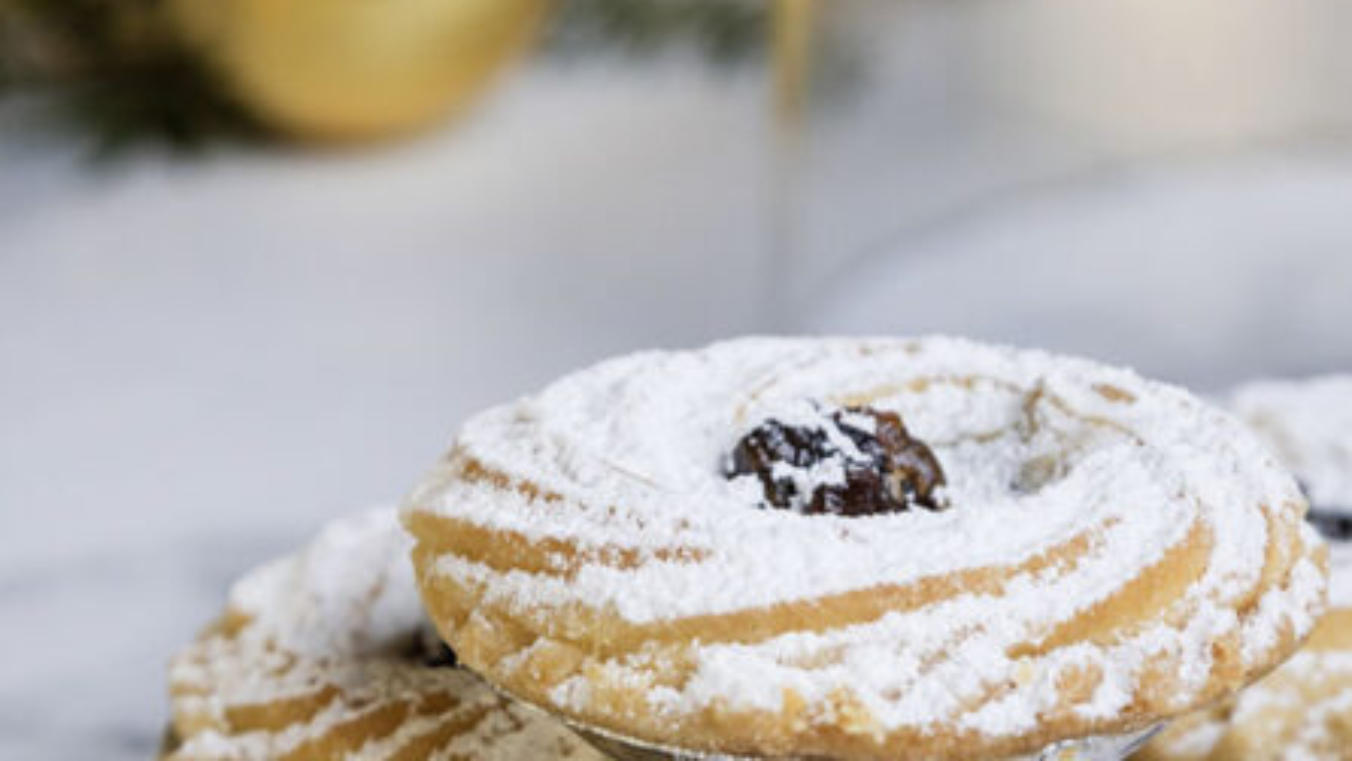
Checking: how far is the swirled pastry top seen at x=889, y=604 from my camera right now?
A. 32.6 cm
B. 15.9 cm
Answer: A. 32.6 cm
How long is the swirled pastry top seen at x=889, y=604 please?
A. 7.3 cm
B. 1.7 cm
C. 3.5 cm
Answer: A. 7.3 cm
